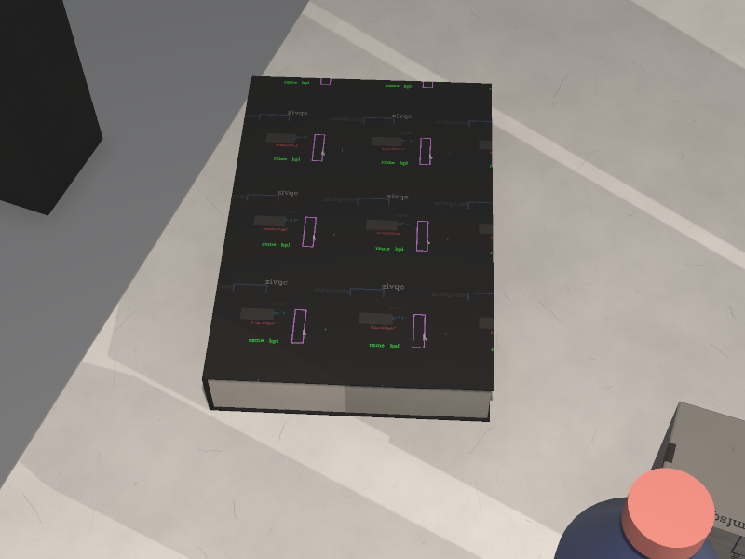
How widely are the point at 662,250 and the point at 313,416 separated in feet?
0.810

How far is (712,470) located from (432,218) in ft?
0.760

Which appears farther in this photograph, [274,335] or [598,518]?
[274,335]

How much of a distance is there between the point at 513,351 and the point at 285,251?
14.8cm

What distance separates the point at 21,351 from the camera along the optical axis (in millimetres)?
1593

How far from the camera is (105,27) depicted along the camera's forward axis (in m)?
1.976

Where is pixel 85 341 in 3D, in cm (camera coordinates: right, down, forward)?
(-40.1, 8.6, 160.2)

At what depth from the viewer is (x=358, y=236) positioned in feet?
2.257

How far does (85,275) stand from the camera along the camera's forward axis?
5.474 ft

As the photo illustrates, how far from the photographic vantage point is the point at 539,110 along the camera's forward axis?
0.796m

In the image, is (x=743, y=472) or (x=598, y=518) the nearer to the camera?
(x=598, y=518)

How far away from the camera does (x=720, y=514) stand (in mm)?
537

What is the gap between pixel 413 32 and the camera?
84.3 cm

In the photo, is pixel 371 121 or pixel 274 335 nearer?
pixel 274 335

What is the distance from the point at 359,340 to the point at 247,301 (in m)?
0.070

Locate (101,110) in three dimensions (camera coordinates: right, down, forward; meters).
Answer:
(-0.438, -0.274, 1.861)

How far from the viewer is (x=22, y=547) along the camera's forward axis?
61.3 cm
